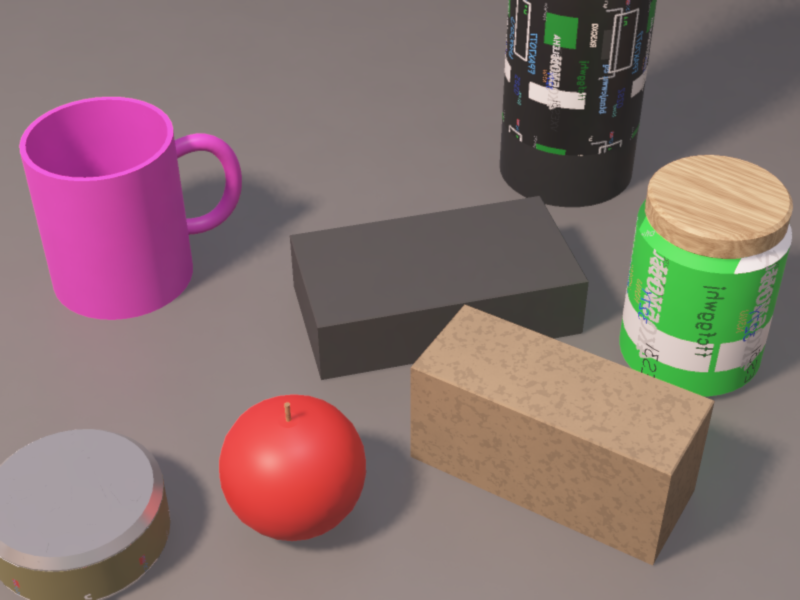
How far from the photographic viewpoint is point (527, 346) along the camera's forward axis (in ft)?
2.00

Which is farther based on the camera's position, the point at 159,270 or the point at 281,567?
the point at 159,270

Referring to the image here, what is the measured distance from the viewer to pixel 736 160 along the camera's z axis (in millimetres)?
648

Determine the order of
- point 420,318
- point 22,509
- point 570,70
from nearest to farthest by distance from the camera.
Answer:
point 22,509 < point 420,318 < point 570,70

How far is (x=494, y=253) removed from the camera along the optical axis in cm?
70.4

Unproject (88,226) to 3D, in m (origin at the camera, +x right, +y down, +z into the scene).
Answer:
(-0.169, -0.040, 0.679)

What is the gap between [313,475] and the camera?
22.16 inches

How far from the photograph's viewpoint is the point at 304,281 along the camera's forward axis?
687 millimetres

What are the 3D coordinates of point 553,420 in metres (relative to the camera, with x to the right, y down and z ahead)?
(0.070, 0.055, 0.572)

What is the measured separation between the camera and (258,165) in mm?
840

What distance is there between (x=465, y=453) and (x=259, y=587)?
0.388 ft

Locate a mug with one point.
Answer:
[122,216]

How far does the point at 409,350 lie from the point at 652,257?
14.3cm

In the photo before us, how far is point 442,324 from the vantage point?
0.68m

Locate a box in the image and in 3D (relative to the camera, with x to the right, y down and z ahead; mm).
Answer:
(428, 278), at (16, -12, 687)

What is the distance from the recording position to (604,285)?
2.441 ft

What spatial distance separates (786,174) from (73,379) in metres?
0.47

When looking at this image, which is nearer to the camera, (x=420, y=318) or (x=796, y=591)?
(x=796, y=591)

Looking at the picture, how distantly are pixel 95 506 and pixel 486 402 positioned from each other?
18.6 cm
